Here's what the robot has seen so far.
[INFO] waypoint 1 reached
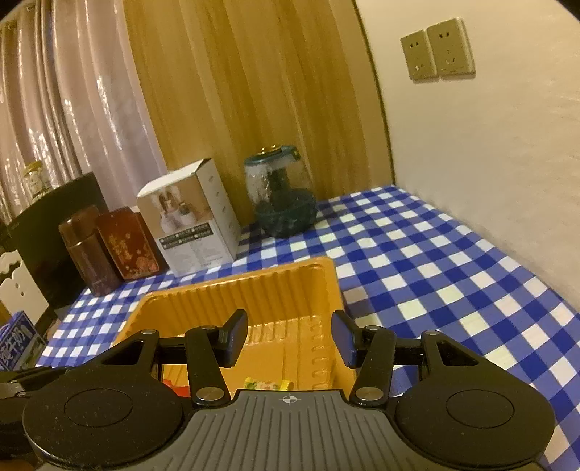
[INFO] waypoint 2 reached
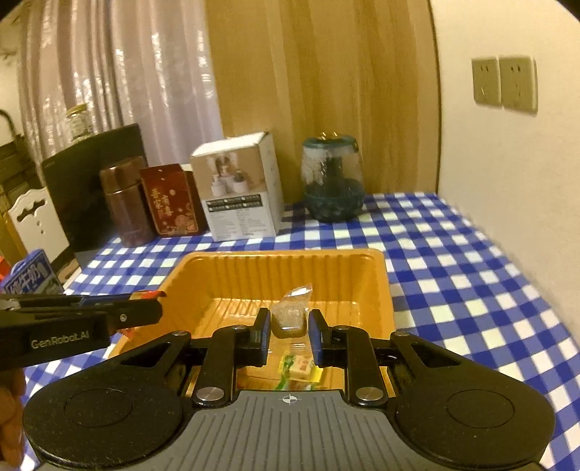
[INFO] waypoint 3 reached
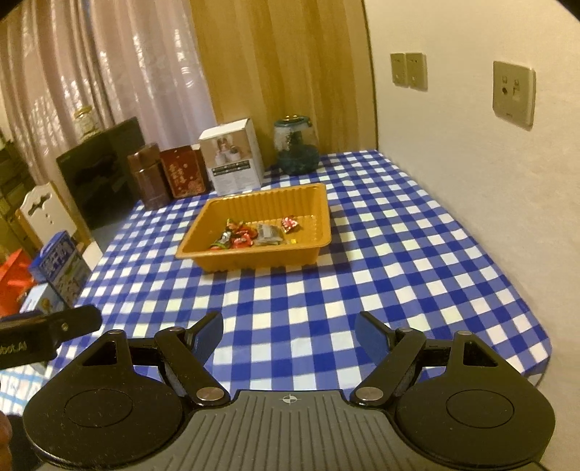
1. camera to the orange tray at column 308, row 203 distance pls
~58.1 centimeters
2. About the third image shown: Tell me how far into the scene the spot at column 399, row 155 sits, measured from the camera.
~71.4 centimeters
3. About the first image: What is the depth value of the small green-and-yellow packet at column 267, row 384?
~24.4 centimeters
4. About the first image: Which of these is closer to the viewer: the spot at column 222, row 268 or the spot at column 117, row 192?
the spot at column 222, row 268
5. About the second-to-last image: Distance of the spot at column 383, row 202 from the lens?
~59.2 centimeters
